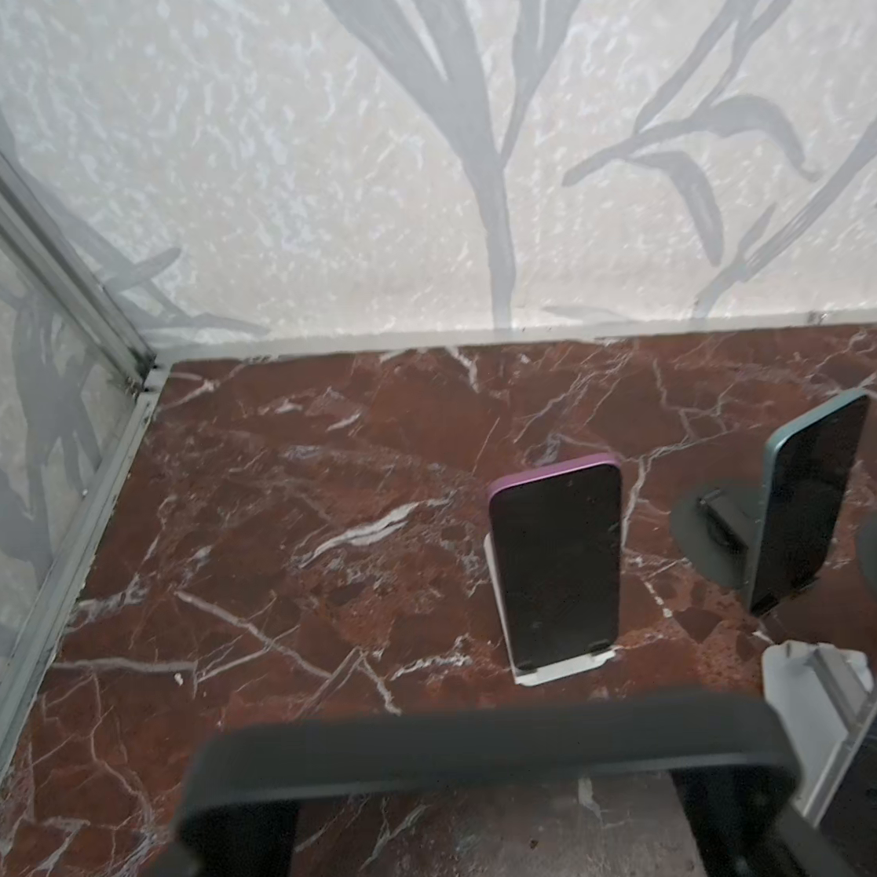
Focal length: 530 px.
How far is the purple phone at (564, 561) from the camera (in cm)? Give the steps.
Physical size ≈ 7.1 cm
Opposite edges: (496, 568), (619, 556)
Size in the image = sqrt((619 - 496)^2 + (568 - 556)^2) = 124 px
Depth = focal length * physical size / size in the image = 530 * 7.1 / 124 = 30.3 cm
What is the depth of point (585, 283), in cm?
51.9
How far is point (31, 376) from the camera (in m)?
0.459
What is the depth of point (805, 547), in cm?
34.7
